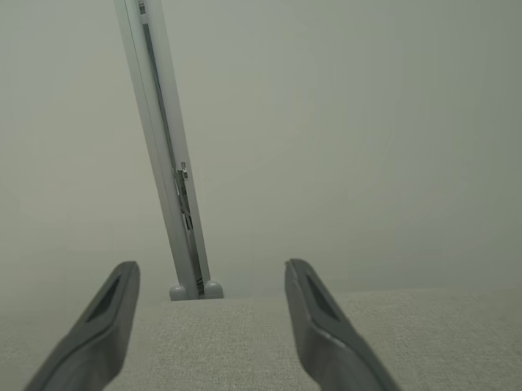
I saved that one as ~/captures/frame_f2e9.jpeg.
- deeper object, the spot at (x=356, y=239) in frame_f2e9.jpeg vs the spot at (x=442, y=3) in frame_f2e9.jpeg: spot at (x=356, y=239) in frame_f2e9.jpeg
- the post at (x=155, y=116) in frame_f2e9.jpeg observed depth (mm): 652
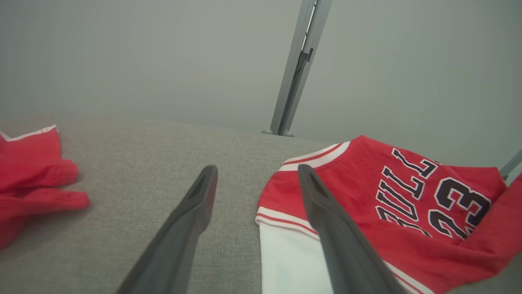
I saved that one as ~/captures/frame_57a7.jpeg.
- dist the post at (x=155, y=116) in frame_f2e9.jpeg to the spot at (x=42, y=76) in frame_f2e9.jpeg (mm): 217
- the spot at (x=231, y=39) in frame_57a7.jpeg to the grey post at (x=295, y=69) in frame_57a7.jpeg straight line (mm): 195
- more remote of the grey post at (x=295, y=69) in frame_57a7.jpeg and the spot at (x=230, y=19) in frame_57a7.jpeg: grey post at (x=295, y=69) in frame_57a7.jpeg
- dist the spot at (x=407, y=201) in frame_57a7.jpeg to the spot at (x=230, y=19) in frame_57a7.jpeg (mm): 530
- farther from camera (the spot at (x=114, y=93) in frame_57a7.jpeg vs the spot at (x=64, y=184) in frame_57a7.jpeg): spot at (x=114, y=93) in frame_57a7.jpeg
